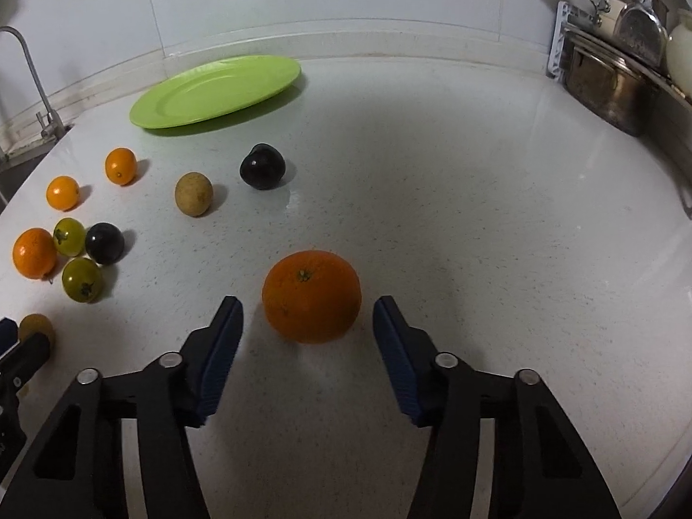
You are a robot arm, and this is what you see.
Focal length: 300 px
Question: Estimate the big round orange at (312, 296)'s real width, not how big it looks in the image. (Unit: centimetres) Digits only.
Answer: 3.9

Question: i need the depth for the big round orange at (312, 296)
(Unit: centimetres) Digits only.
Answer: 10.9

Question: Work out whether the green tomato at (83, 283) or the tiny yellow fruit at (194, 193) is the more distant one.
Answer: tiny yellow fruit

